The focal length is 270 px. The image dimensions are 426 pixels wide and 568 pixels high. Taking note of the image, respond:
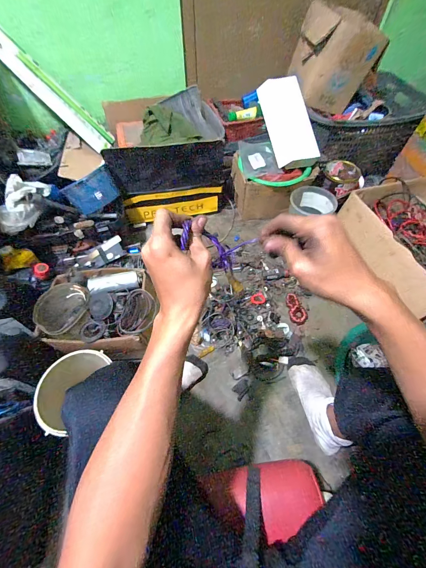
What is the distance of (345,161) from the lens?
1.14m

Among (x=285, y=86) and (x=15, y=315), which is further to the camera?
(x=285, y=86)

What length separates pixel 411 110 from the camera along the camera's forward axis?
1.07 metres

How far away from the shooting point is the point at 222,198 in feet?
3.91

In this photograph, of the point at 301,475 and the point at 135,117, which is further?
the point at 135,117

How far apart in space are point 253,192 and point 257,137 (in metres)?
0.22

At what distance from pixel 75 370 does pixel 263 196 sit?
844 mm

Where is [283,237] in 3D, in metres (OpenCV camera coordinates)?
(0.079, -0.051, 0.299)

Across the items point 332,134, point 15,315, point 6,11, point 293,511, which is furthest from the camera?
point 332,134

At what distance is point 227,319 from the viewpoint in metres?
0.86

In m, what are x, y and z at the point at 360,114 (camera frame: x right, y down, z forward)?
(0.605, -0.691, 1.102)

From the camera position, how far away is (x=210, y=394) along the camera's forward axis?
0.76 m

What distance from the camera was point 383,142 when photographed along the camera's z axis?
1.16 metres

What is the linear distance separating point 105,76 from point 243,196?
698mm

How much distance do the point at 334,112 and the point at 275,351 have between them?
3.151ft

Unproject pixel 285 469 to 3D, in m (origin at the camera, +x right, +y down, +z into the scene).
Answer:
(0.138, 0.356, 0.516)

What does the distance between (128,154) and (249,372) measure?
82.5 cm

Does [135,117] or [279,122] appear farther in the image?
[135,117]

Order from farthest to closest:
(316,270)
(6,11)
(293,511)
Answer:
(6,11) > (293,511) > (316,270)

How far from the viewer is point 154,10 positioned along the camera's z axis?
93.3 centimetres

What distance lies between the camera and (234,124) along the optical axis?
3.452 feet

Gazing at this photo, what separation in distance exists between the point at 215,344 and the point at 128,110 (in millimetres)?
1029

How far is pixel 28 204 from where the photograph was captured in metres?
0.78
